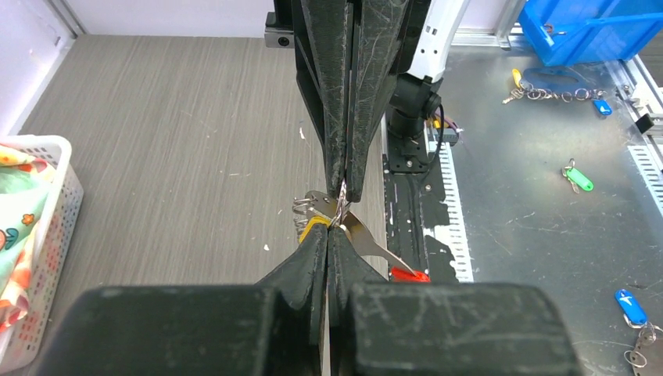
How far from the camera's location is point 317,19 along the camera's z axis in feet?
0.399

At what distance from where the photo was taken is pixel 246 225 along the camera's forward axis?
556 millimetres

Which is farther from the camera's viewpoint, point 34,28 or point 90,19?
point 90,19

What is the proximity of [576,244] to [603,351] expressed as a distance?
0.513 feet

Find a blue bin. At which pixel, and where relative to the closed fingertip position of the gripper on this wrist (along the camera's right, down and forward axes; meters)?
[593,28], offset (0.517, -0.334, 0.505)

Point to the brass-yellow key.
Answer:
(316, 219)

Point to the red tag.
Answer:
(408, 274)

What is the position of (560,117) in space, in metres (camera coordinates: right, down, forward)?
(0.456, -0.144, 0.667)

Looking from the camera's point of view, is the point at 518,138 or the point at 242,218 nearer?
the point at 242,218

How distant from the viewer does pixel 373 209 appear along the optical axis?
1.868ft

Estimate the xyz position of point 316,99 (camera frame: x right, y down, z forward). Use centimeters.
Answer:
(-0.7, -4.5, 16.7)

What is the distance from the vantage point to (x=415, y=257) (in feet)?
1.732

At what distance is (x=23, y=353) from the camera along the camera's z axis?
0.431m

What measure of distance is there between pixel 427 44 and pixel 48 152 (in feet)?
1.954

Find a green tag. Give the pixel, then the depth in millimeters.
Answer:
(578, 178), 591 millimeters

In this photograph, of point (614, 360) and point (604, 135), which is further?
point (604, 135)

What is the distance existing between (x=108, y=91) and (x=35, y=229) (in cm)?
38.4

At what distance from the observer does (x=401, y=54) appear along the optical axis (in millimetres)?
171

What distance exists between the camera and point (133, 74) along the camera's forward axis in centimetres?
73.2

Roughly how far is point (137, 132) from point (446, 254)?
1.996 ft

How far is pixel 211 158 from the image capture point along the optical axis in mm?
622
